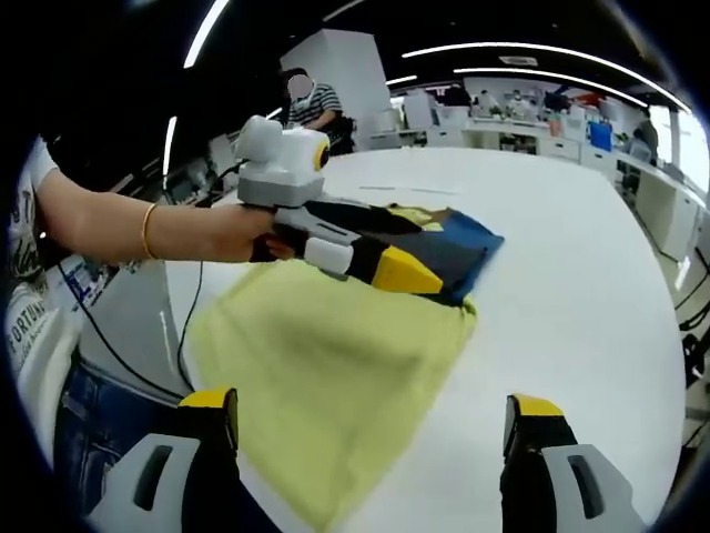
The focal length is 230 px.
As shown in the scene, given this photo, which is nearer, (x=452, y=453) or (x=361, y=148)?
(x=452, y=453)

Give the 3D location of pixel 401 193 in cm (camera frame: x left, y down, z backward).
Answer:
(-8.0, -21.2, -51.9)

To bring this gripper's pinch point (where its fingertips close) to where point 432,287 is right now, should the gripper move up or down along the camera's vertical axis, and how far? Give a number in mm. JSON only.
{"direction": "up", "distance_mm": 53}

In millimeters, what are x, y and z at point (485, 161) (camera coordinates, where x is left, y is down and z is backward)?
(-399, -414, -643)

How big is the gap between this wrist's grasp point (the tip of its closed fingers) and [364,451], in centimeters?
6.9

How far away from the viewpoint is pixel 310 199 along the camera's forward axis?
0.638ft

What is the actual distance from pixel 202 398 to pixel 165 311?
48.2cm

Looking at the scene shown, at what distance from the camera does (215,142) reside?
157.40 inches

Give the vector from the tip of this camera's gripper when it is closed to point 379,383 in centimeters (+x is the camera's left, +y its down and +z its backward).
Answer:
(0.0, 2.7, -5.7)

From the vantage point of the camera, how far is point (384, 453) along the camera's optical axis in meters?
0.137

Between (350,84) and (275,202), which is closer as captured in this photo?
(275,202)

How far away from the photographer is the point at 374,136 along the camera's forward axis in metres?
2.503

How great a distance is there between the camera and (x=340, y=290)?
0.954ft

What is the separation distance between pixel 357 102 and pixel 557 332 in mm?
3191

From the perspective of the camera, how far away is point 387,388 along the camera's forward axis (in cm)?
17.9

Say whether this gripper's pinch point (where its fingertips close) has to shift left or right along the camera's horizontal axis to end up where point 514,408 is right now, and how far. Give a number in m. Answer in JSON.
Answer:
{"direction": "right", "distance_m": 0.055}

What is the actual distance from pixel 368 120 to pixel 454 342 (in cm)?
314.2

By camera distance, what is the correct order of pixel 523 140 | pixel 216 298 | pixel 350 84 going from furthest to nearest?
pixel 523 140
pixel 350 84
pixel 216 298

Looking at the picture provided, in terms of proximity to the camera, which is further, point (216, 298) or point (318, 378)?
point (216, 298)

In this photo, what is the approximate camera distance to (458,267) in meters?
0.259

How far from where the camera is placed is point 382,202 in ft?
1.633

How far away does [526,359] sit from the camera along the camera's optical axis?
161mm

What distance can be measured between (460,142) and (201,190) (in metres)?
4.942

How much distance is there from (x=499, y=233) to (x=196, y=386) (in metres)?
0.467

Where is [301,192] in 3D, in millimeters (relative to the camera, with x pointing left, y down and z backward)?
(50, -70, -166)

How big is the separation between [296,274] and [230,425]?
0.946ft

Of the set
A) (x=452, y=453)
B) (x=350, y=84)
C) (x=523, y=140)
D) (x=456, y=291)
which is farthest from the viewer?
(x=523, y=140)
